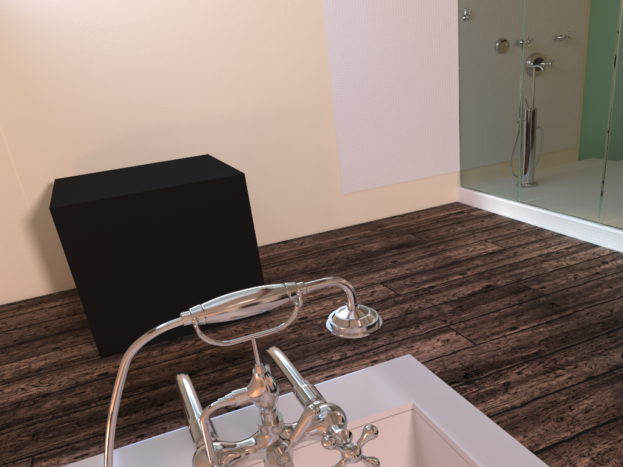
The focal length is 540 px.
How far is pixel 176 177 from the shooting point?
8.69ft

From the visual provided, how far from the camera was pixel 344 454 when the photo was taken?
2.18 feet

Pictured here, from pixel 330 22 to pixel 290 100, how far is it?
58 centimetres

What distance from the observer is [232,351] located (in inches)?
100

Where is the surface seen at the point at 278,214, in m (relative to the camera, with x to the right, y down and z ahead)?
(-0.24, -0.29, 3.92)

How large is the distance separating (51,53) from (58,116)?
1.15 feet

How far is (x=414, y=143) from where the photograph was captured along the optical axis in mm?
4171

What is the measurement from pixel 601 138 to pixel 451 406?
2750mm

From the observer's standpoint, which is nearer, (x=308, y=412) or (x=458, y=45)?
(x=308, y=412)

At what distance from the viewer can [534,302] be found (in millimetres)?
2691

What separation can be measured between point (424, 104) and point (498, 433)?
140 inches

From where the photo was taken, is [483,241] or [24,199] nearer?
[24,199]

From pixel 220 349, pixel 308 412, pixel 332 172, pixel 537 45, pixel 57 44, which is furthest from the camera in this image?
pixel 332 172

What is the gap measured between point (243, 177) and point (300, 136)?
1334 millimetres

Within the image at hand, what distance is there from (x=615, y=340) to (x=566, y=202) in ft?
4.62

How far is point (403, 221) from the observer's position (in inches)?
164

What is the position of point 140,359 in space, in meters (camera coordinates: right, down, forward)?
(-0.81, 0.50, 2.57)

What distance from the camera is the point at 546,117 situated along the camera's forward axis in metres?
3.45

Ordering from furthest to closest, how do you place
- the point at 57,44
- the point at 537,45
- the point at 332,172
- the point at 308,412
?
1. the point at 332,172
2. the point at 537,45
3. the point at 57,44
4. the point at 308,412

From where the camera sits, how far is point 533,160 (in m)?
3.64

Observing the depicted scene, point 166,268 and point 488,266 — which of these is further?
point 488,266

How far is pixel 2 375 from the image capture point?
257cm

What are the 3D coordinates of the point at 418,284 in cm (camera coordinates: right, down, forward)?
(60, 17, 303)
